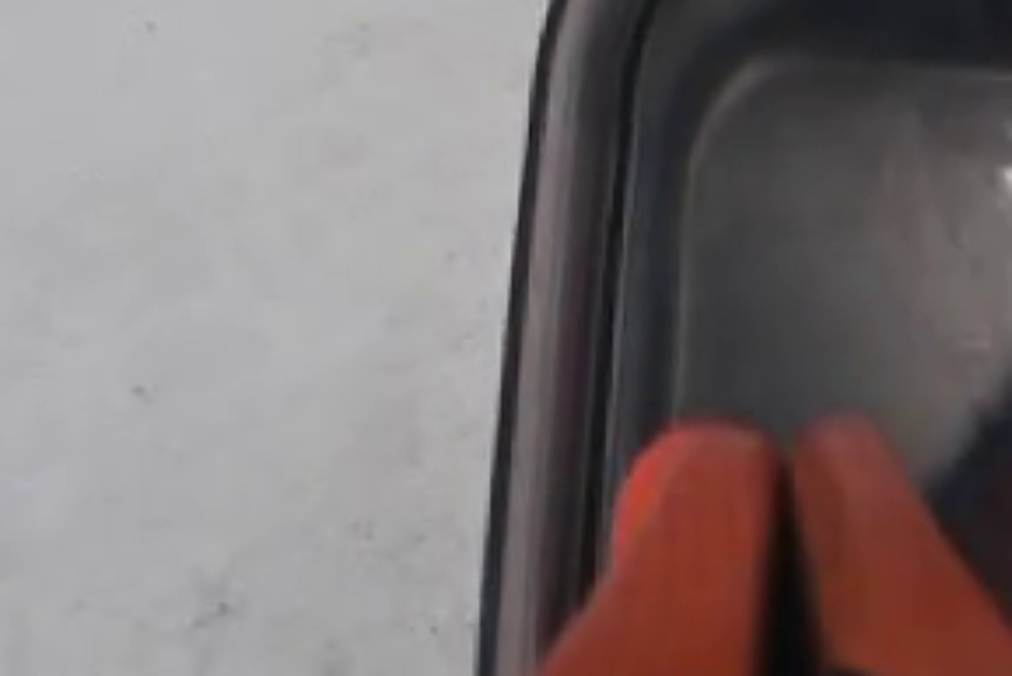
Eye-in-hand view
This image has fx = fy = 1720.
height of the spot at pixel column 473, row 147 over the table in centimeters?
0.0 cm

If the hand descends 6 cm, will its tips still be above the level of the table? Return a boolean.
True

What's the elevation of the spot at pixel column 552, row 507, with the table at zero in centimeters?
6.4 cm

